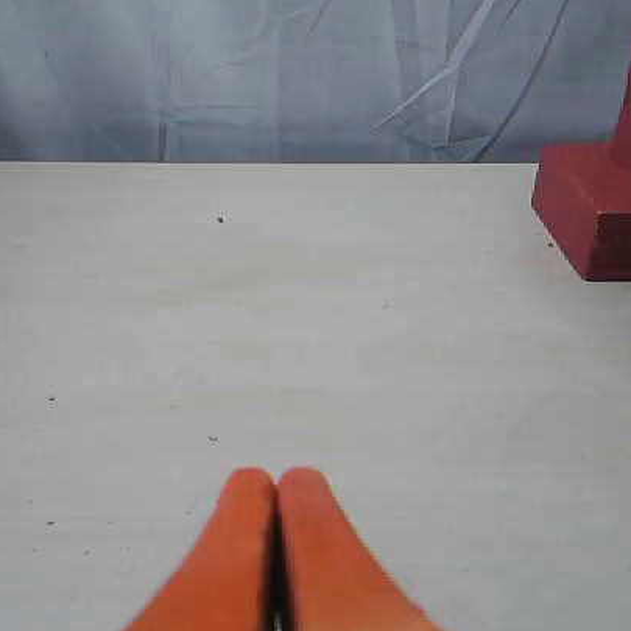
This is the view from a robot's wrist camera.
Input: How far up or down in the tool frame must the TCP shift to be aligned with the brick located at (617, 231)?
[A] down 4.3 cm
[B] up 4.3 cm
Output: [A]
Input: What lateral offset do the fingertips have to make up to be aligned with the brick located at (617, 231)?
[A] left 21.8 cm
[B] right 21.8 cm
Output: [B]
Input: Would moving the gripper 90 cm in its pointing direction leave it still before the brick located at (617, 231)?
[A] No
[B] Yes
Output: [A]
